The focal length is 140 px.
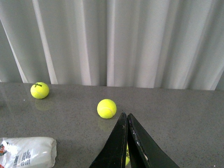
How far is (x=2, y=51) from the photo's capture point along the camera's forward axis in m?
0.63

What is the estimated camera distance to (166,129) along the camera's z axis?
464 millimetres

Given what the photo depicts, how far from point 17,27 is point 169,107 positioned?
0.69 m

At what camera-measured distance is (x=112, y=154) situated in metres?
0.06

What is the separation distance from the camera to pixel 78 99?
594 mm

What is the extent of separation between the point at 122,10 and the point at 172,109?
17.01 inches

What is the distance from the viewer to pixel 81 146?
395mm

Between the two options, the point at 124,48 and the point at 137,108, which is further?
the point at 124,48

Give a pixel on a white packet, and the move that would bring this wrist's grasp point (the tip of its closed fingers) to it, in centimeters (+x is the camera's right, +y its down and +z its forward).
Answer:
[28, 152], offset (-19.5, 12.7, 20.9)

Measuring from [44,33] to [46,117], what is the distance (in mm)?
329

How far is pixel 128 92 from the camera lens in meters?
0.66

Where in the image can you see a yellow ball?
(127, 159)

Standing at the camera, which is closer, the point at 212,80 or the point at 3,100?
the point at 3,100

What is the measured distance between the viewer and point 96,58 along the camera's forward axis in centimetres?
64.1

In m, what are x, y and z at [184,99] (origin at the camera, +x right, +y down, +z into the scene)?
(0.321, 0.063, 0.617)

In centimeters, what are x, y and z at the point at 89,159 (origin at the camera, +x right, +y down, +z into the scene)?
(-5.9, 19.3, 36.1)

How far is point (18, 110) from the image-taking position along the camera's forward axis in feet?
1.73

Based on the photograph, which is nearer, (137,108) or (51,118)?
(51,118)

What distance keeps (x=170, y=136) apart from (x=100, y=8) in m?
0.53
